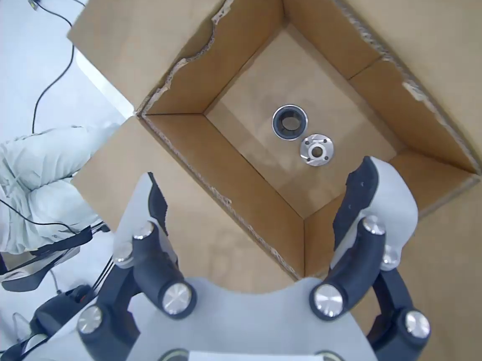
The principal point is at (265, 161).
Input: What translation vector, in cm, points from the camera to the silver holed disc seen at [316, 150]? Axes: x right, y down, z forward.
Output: (10.2, -1.8, 34.9)
